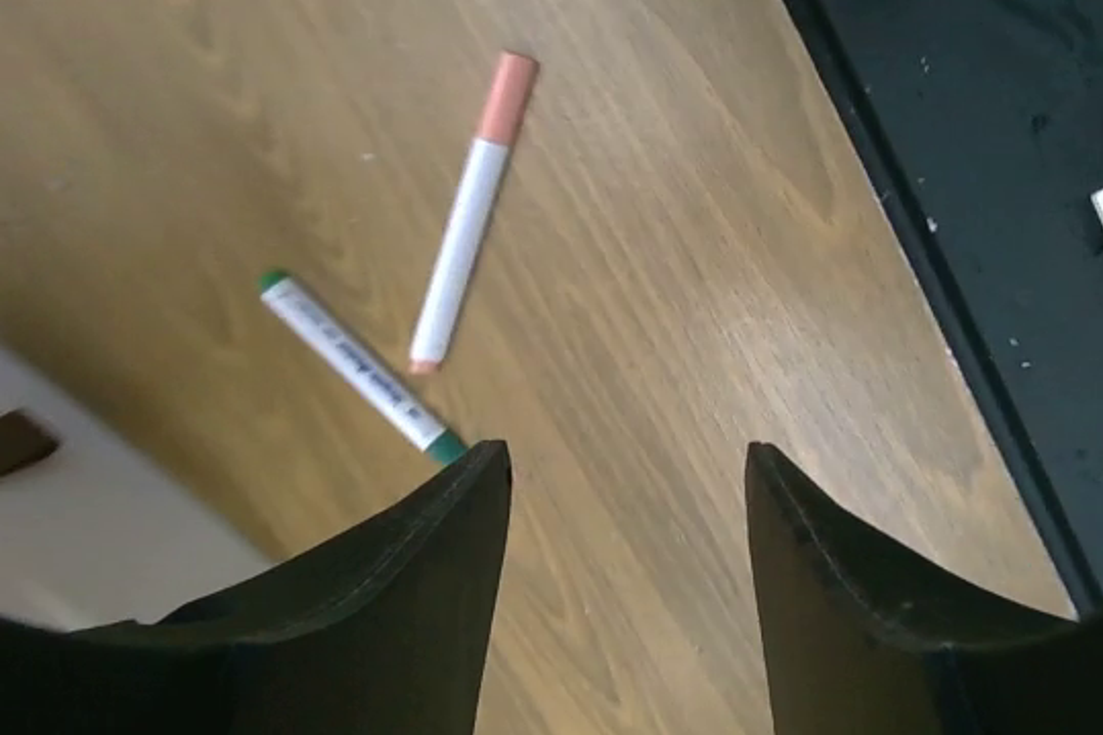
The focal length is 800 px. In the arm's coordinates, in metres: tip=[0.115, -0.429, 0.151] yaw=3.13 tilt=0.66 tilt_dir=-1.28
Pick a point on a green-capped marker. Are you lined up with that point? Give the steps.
Green-capped marker: pixel (353, 369)
Spot straight below the gripper: (734, 314)
Gap right in the image ≈ -0.146 m
Gap up in the image ≈ -0.025 m
Image right, in the arm's axes = (cos(yaw), sin(yaw)) = (cos(3.13), sin(3.13)) = (-1.000, 0.012)
Image up, in the arm's axes = (-sin(yaw), cos(yaw)) = (-0.012, -1.000)
Move = gap right * image right + gap up * image up = -0.146 * (-1.000, 0.012) + (-0.025) * (-0.012, -1.000) = (0.146, 0.023) m
Target = tip + move = (0.115, -0.429) + (0.146, 0.023) = (0.261, -0.406) m
Length of the move = sqrt(0.146^2 + 0.023^2) = 0.148 m
Lined up (within 0.02 m)? 0.148 >= 0.02, so no
